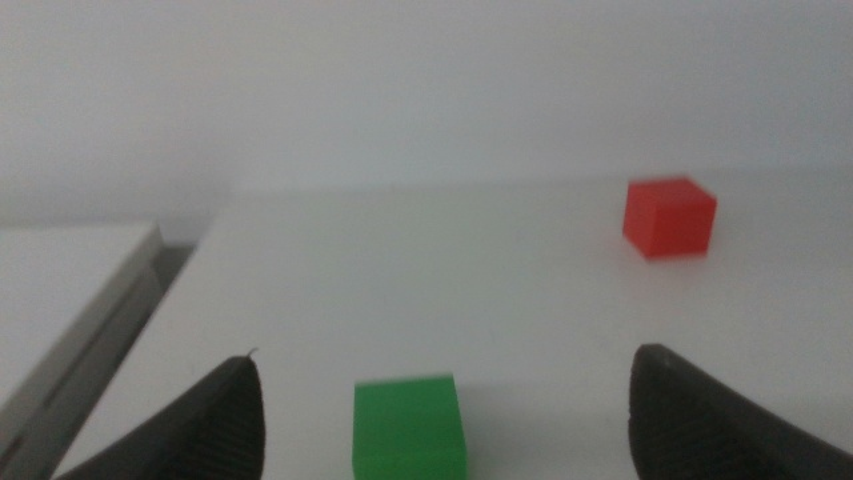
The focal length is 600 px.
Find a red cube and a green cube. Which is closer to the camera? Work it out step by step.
Red cube: at (669, 218), depth ≈ 46.7 cm
Green cube: at (409, 427), depth ≈ 27.0 cm
Comparison: 27.0 < 46.7
Closer to the camera: green cube
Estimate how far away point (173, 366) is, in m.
0.401
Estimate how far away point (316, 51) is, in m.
0.579
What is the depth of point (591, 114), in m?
0.616
